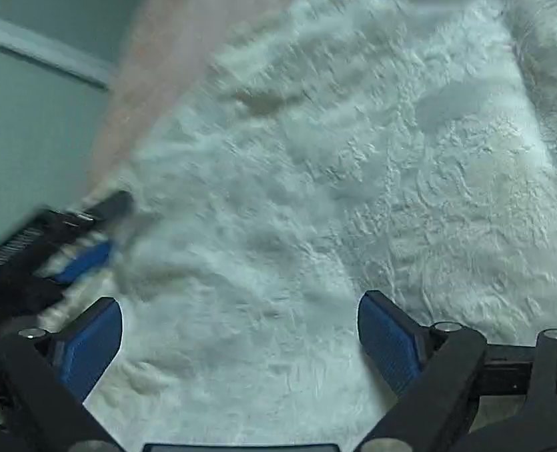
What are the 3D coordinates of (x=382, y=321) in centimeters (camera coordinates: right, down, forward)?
(2.6, 2.4, 12.2)

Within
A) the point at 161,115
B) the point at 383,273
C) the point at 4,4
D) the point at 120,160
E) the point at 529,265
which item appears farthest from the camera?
the point at 4,4

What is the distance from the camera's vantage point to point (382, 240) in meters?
0.170

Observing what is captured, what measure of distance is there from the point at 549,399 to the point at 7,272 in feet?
0.918

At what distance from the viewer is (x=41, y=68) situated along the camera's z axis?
0.872 m

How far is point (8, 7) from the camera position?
85.5cm

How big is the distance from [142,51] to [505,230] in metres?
0.538

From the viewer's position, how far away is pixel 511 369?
8.8 centimetres

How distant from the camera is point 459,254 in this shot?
14.2cm

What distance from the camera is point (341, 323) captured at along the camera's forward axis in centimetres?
17.6

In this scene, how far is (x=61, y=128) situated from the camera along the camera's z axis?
2.884 feet

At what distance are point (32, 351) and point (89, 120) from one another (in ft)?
3.032

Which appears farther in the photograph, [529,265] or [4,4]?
[4,4]

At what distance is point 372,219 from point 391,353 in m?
0.069

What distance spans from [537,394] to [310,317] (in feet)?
0.417

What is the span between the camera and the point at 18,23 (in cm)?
86.4

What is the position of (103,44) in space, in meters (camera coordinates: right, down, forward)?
(-0.375, -0.391, 0.977)

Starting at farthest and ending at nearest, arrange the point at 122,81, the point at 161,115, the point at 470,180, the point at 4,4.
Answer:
the point at 4,4, the point at 122,81, the point at 161,115, the point at 470,180

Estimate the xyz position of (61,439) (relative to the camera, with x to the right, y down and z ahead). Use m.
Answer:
(-0.029, 0.030, 0.059)

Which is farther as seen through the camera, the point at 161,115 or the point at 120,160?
the point at 120,160

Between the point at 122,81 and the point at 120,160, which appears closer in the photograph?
the point at 120,160

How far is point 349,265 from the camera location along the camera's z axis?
18.1 centimetres

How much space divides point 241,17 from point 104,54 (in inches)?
29.51
